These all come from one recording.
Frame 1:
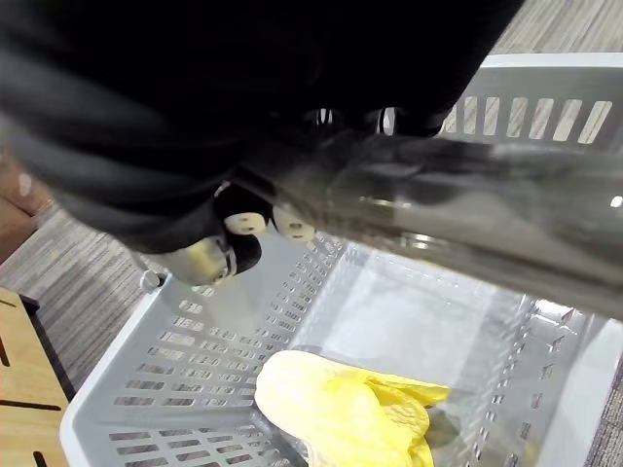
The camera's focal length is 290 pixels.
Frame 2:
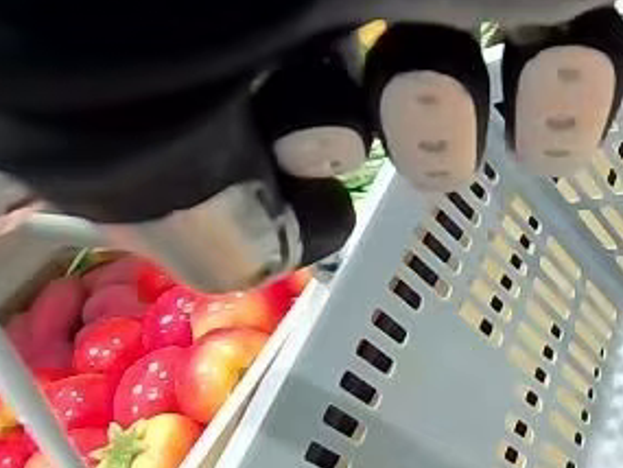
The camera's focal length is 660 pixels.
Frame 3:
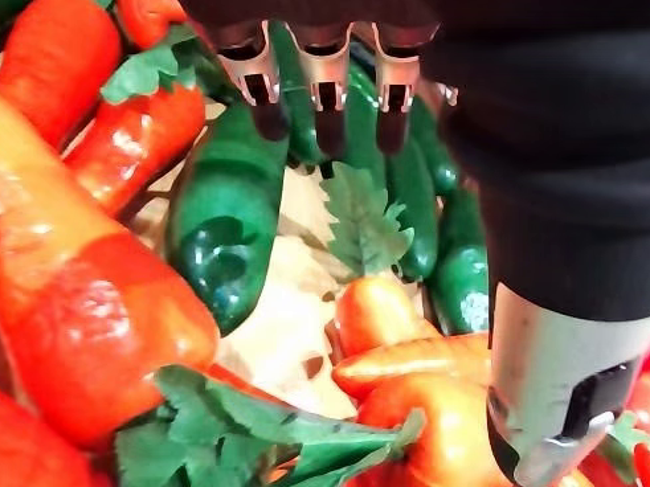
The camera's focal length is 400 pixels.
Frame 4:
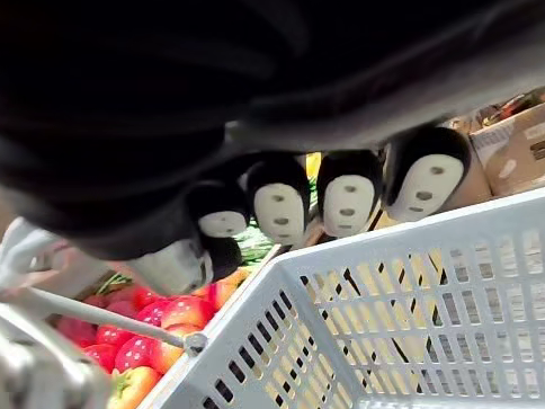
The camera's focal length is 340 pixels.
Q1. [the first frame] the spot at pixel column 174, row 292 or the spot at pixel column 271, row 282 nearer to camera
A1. the spot at pixel column 174, row 292

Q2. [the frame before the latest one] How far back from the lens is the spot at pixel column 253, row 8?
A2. 8 centimetres

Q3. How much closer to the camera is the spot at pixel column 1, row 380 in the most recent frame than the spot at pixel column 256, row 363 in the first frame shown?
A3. 24 centimetres

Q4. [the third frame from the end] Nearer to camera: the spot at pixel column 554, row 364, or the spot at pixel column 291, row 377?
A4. the spot at pixel column 291, row 377

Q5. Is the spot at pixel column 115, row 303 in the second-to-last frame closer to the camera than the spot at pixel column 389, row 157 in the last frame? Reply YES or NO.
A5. NO

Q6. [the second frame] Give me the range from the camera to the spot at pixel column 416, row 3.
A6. 7 centimetres

